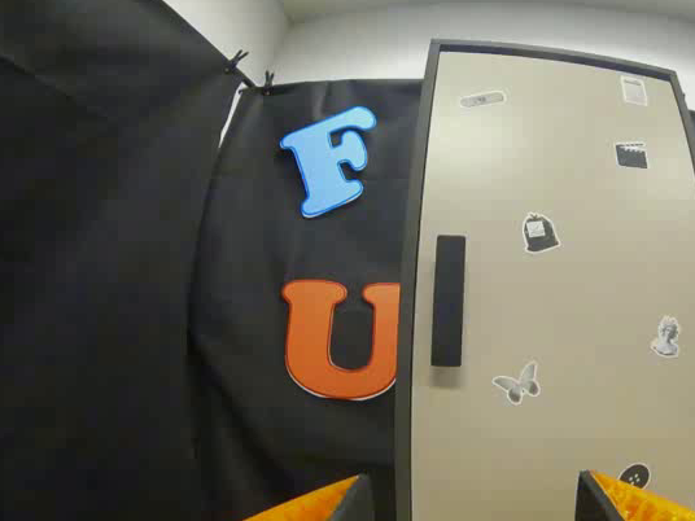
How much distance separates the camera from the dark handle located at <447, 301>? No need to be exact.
42 cm
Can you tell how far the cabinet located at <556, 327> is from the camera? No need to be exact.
39 cm
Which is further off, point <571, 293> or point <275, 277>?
Point <275, 277>
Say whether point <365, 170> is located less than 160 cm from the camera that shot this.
Yes
